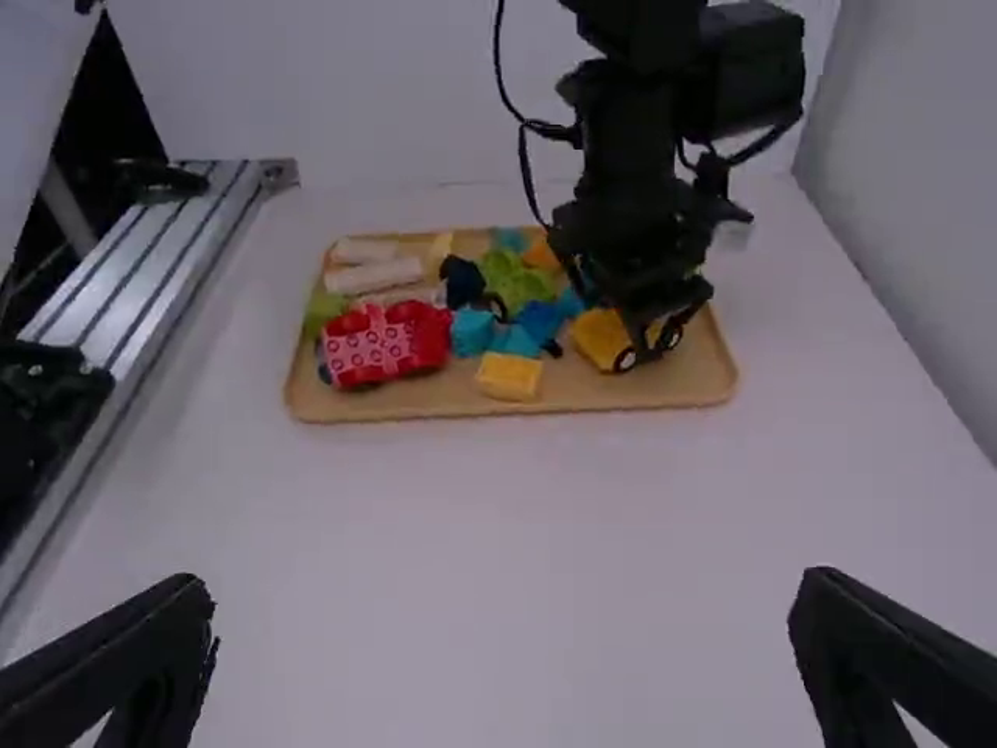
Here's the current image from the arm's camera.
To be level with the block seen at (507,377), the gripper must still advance 37.3 cm.
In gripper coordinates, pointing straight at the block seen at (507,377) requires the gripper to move down.
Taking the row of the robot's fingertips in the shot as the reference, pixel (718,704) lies below it.
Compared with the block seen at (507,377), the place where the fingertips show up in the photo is lower.
